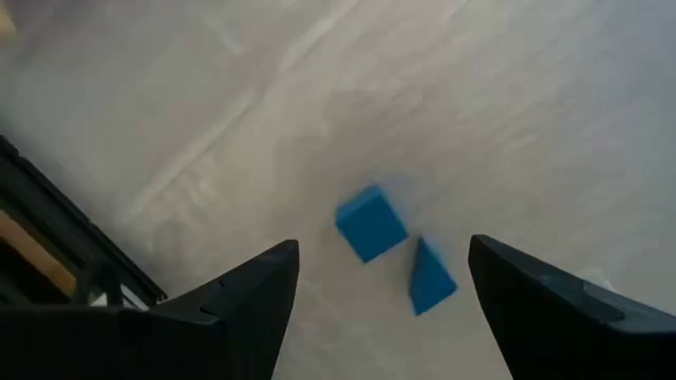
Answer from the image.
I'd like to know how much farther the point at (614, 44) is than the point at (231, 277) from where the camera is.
Roughly 4.3 in

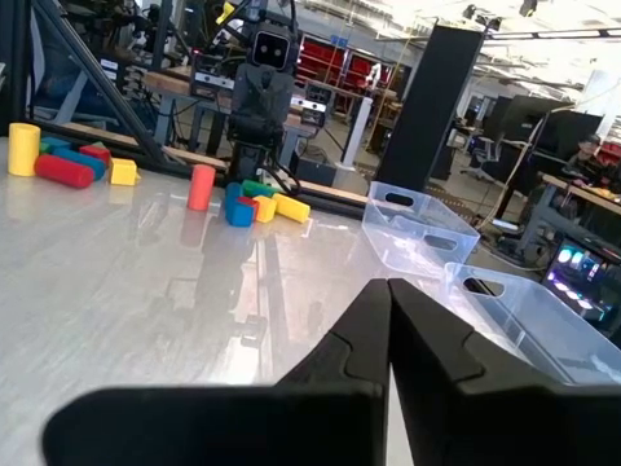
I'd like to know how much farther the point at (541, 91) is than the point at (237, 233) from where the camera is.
Roughly 159.8 in

